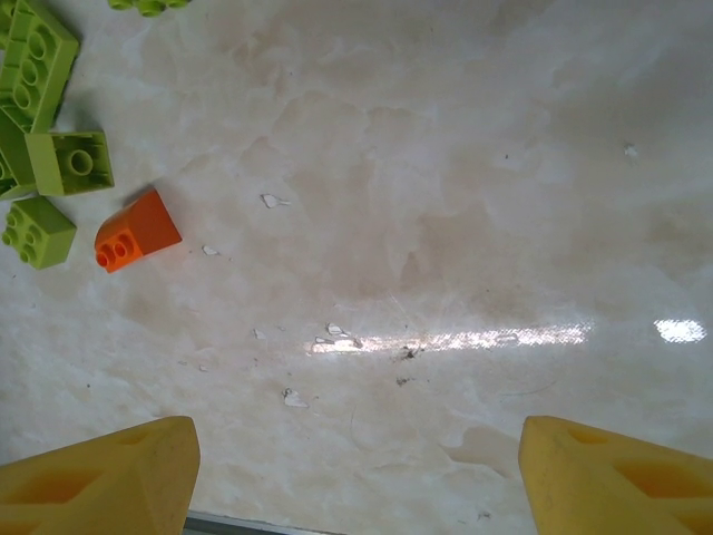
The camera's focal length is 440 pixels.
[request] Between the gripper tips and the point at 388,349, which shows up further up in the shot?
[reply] The point at 388,349
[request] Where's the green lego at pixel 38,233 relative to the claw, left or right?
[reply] Left
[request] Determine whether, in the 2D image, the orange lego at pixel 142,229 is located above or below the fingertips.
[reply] Above
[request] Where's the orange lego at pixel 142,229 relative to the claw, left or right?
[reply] Left
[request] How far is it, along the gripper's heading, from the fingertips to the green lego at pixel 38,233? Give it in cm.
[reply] ~17.7 centimetres
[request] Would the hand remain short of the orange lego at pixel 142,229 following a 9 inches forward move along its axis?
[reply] Nope
